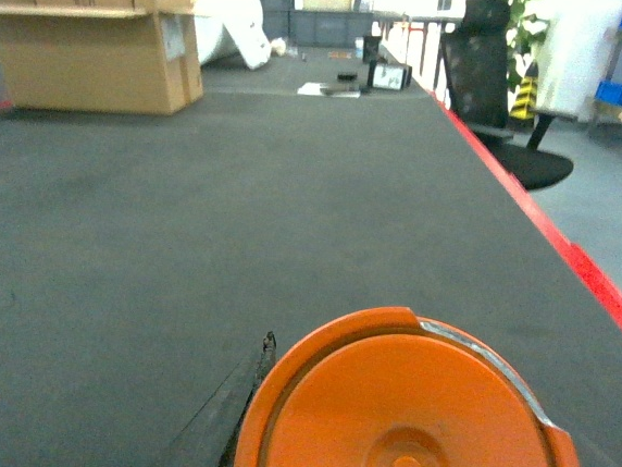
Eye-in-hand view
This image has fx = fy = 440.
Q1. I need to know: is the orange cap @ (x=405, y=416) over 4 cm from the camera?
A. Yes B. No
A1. A.

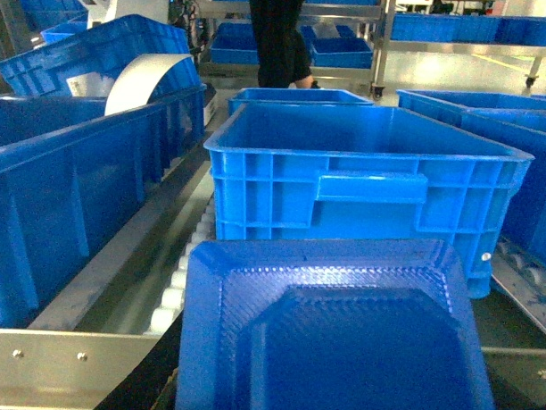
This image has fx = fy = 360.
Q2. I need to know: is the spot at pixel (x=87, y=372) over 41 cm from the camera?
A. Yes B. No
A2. B.

